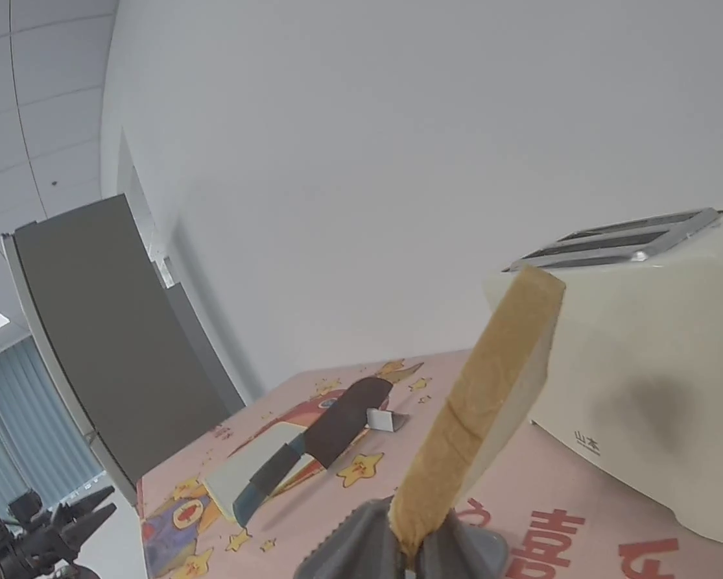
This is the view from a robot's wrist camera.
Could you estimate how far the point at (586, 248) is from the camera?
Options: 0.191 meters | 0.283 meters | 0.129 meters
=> 0.191 meters
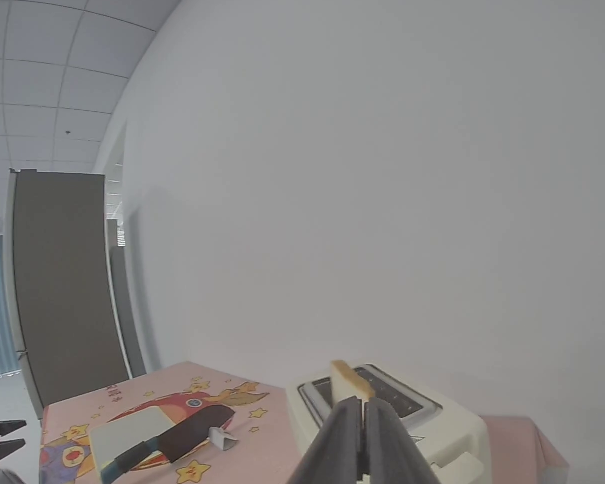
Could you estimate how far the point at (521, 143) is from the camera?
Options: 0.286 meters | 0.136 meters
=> 0.286 meters
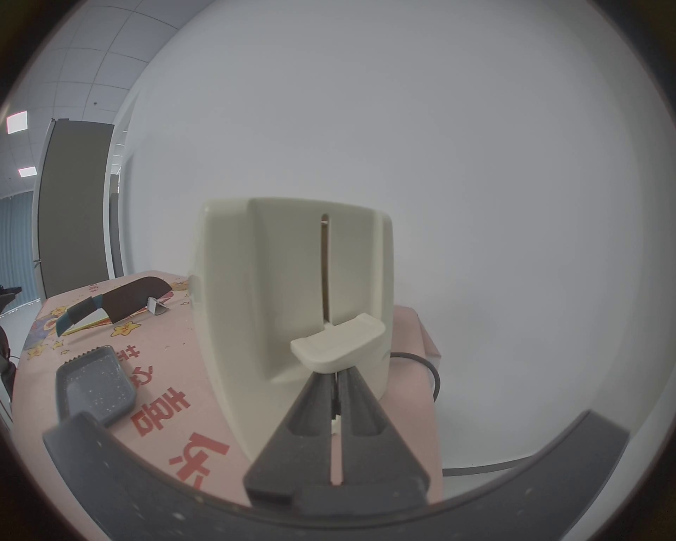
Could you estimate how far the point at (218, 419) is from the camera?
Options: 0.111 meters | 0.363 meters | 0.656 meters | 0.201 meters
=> 0.111 meters
